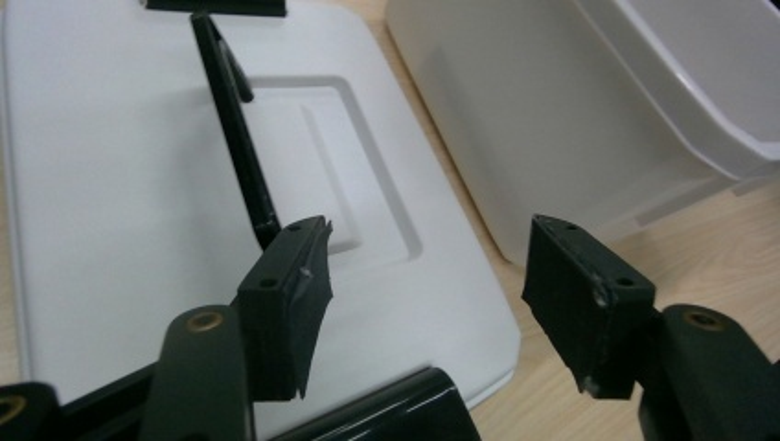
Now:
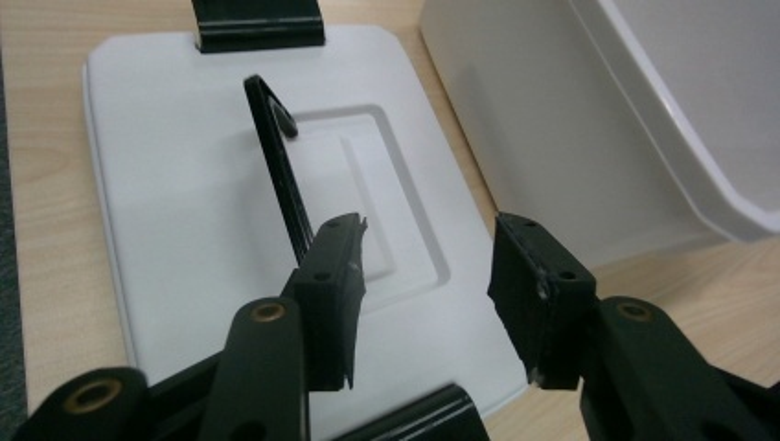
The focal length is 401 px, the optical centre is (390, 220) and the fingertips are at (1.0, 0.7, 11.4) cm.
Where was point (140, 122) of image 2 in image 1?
[66, 69]
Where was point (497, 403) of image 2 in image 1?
[485, 387]
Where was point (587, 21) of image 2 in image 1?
out of view
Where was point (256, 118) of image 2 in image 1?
[208, 68]
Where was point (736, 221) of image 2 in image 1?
[736, 154]
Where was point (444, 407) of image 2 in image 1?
[419, 391]
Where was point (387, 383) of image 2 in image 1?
[351, 365]
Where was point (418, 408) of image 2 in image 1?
[388, 394]
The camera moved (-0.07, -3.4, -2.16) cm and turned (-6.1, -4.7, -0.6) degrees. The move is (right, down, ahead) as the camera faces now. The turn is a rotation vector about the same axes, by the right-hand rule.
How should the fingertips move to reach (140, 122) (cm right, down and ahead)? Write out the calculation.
Match in image 1: (66, 69)
Lens distortion: small
Without the rotation = (66, 69) rotated by (6.1, 4.7, 0.6) degrees = (106, 26)
Shift in y = 26 - 122 = -96 px
Pixels from centre = 26 - 220 = -194 px
Depth = (focal length × move down - pixels from centre × move ahead) / shift = (401 × (-3.4) - (-194) × (-2.16)) / (-96) = (-1363.4 - 419.04) / (-96) = -1782.44 / (-96) = 18.6 cm
Right of the camera = (x - centre x) × depth / focal length = (140 - 390) × 18.6 / 401 = -11.6 cm
Down from the camera = (y - centre y) × depth / focal length = (122 - 220) × 18.6 / 401 = -4.5 cm
From the fingertips = (right, down, depth) - fingertips = (-11.6, -4.5, 18.6) - (1.0, 0.7, 11.4) = (-12.6, -5.2, 7.2) cm
Between the fingers? no
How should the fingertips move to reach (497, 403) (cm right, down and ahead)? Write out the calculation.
Match in image 1: (485, 387)
Lens distortion: small
Without the rotation = (485, 387) rotated by (6.1, 4.7, 0.6) degrees = (515, 343)
Shift in y = 343 - 403 = -60 px
Pixels from centre = 343 - 220 = 123 px
Depth = (focal length × move down - pixels from centre × move ahead) / shift = (401 × (-3.4) - 123 × (-2.16)) / (-60) = (-1363.4 - (-265.68)) / (-60) = -1097.72 / (-60) = 18.3 cm
Right of the camera = (x - centre x) × depth / focal length = (497 - 390) × 18.3 / 401 = 4.9 cm
Down from the camera = (y - centre y) × depth / focal length = (403 - 220) × 18.3 / 401 = 8.4 cm
From the fingertips = (right, down, depth) - fingertips = (4.9, 8.4, 18.3) - (1.0, 0.7, 11.4) = (3.9, 7.7, 6.9) cm
Between the fingers? no
